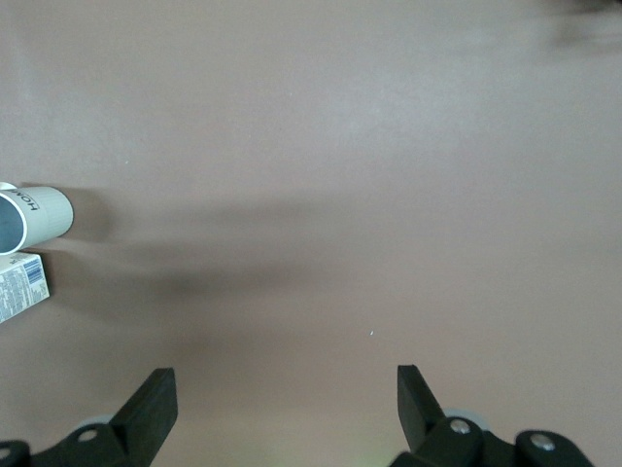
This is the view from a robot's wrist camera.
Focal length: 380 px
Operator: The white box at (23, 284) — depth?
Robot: ~21.0 inches
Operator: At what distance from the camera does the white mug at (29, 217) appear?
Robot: ~19.0 inches
